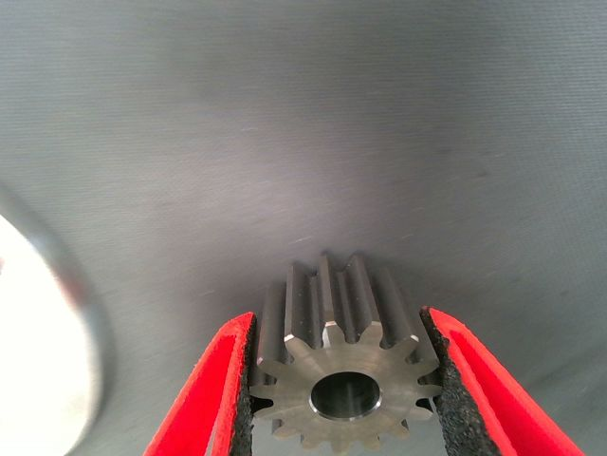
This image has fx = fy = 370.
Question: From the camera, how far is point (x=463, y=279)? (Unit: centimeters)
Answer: That's 9.9 centimeters.

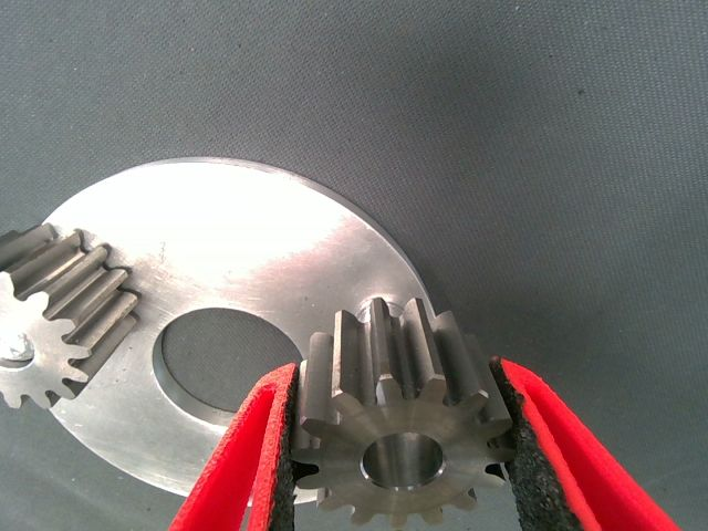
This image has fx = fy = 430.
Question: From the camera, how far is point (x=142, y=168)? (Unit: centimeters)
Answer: That's 10.7 centimeters.

